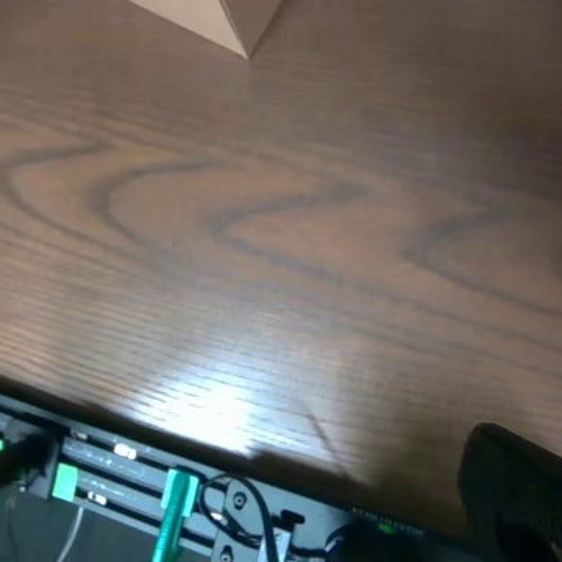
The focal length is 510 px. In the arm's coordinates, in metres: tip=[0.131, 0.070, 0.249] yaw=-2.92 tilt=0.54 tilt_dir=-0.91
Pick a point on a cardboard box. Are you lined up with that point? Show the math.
Cardboard box: pixel (233, 32)
Where the gripper would land: (313, 353)
Error right in the picture ~ -0.051 m
Error up in the picture ~ 0.220 m
Picture right, in the arm's axes = (cos(yaw), sin(yaw)) = (cos(-2.92), sin(-2.92)) = (-0.976, -0.220)
Picture up, in the arm's axes = (-sin(yaw), cos(yaw)) = (0.220, -0.976)
Move = error right * picture right + error up * picture up = -0.051 * (-0.976, -0.220) + 0.220 * (0.220, -0.976) = (0.098, -0.203) m
Goal = tip + move = (0.131, 0.070) + (0.098, -0.203) = (0.229, -0.133) m
Length of the move = sqrt(0.098**2 + (-0.203)**2) = 0.225 m
Lined up (within 0.02 m)? 0.225 >= 0.02, so no
